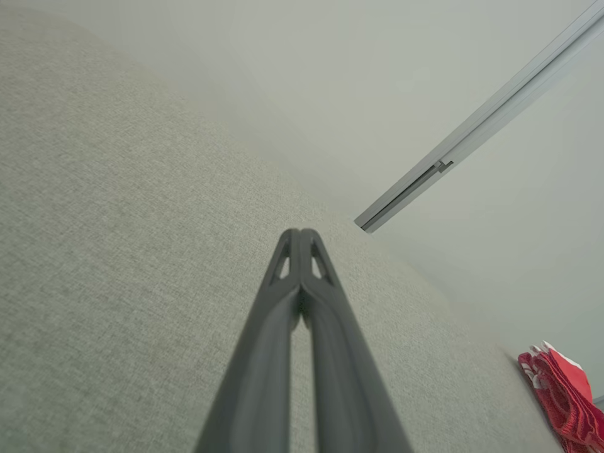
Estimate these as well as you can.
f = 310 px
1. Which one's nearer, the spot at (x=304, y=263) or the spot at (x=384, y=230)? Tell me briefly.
It's the spot at (x=304, y=263).
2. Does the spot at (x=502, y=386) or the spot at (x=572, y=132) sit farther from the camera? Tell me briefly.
The spot at (x=572, y=132) is further.
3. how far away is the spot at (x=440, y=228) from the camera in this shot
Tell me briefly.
That's 30.7 inches.
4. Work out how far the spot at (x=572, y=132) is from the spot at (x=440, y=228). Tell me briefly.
Somewhere around 13.4 inches.
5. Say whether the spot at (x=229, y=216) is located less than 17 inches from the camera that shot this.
yep
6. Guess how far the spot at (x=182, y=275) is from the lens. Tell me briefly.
8.4 inches.
